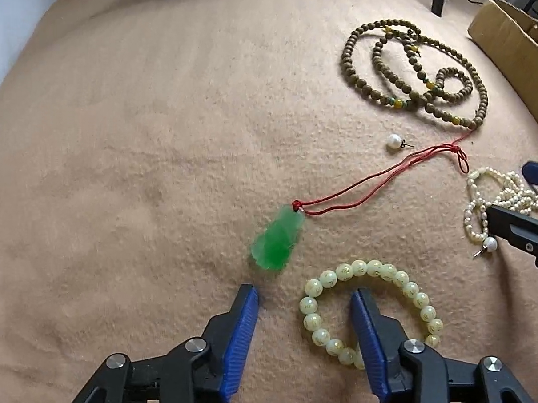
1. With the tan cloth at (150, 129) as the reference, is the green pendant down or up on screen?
down
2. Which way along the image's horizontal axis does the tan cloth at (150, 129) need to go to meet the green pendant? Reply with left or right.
right
